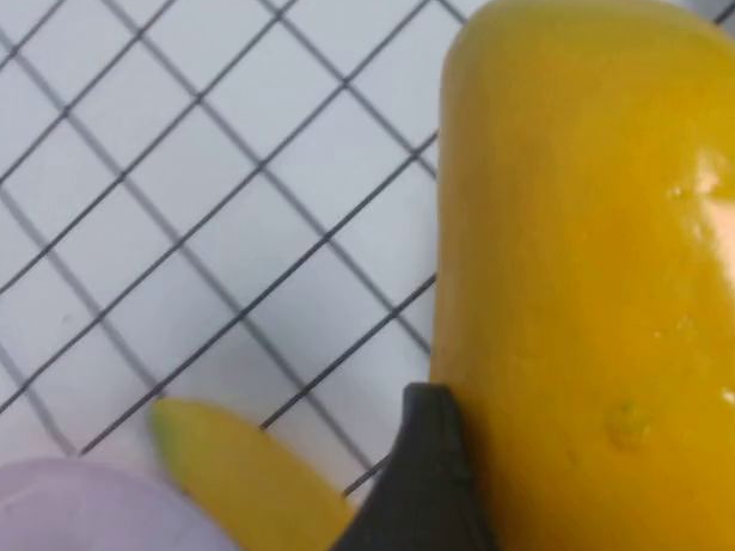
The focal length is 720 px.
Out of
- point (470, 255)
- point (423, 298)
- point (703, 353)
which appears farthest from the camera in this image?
point (423, 298)

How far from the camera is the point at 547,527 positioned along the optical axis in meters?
0.081

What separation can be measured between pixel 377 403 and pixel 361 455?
0.066 feet

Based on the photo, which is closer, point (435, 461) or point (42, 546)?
point (435, 461)

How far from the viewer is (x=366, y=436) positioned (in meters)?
0.262

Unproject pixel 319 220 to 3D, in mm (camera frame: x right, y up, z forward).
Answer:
(-18, 21, 271)

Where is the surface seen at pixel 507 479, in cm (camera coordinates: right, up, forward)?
(1.7, -2.4, 8.5)

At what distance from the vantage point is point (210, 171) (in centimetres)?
28.5

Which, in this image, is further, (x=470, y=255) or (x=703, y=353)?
(x=470, y=255)

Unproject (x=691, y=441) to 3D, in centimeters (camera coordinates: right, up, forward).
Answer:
(3.2, -1.6, 7.1)

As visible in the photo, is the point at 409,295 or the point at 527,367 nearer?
the point at 527,367

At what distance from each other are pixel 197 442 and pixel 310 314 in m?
0.063

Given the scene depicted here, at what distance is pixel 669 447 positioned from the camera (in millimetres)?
72

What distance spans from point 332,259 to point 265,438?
0.071 m

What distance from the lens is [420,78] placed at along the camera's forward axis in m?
0.264

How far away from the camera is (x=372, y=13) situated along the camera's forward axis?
0.888 ft

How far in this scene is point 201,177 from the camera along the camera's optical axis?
11.27 inches

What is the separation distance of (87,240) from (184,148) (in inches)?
2.22

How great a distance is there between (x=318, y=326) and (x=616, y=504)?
0.654 ft

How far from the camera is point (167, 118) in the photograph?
29.2cm

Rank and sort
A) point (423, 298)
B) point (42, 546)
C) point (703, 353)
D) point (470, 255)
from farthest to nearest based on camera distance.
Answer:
point (42, 546), point (423, 298), point (470, 255), point (703, 353)

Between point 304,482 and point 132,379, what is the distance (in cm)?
8.4

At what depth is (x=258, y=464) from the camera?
262 mm
